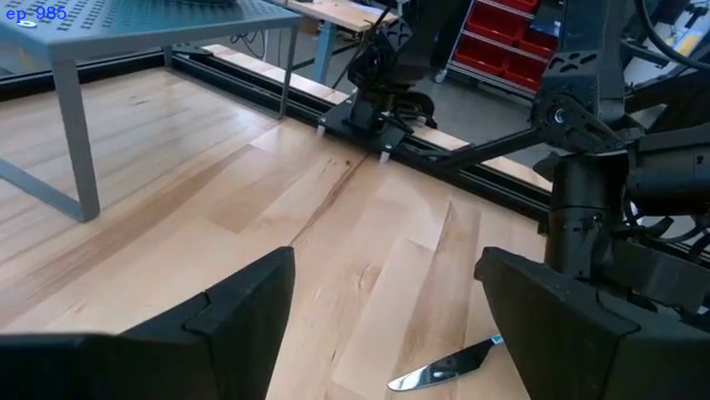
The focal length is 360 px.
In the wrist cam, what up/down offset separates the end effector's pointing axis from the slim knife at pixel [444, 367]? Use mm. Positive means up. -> -169
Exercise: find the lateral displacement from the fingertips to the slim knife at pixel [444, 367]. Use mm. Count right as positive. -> 60
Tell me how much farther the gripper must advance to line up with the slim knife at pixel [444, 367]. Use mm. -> 132
